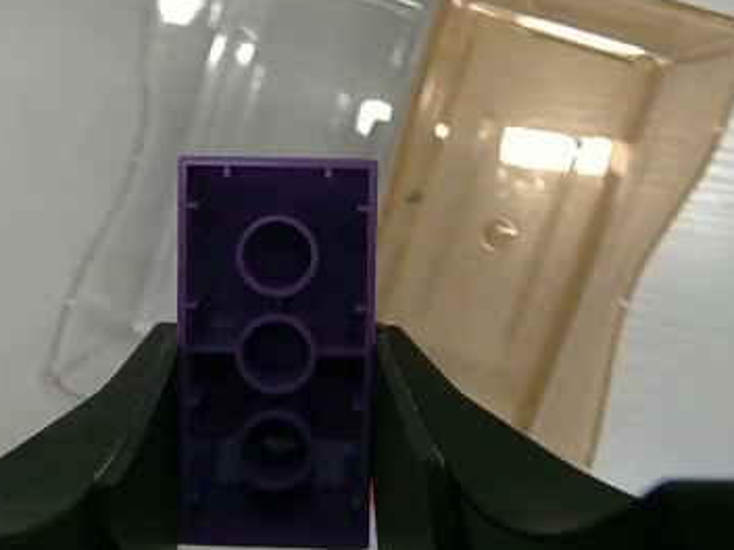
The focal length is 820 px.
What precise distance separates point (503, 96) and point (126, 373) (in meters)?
0.203

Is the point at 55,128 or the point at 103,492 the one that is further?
the point at 55,128

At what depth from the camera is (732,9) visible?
271 millimetres

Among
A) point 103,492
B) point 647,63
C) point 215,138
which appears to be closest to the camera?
point 103,492

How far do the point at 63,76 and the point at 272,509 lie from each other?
0.736 ft

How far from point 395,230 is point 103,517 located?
228mm

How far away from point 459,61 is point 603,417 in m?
0.135

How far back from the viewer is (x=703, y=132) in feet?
0.760

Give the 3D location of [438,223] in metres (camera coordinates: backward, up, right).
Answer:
(-0.294, 0.018, 0.025)

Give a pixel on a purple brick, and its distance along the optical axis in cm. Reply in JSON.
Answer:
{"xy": [278, 336], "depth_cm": 13.1}

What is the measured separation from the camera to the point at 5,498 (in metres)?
0.070

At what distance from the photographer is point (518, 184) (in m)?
0.289

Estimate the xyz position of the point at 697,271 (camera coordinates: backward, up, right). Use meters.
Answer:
(-0.289, 0.002, 0.112)

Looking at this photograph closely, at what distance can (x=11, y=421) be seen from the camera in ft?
1.075

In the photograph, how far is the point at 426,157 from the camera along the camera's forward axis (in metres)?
0.290

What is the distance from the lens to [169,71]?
293mm

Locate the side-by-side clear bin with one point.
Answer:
[236, 86]

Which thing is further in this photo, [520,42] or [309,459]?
[520,42]

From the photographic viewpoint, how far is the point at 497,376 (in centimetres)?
30.3
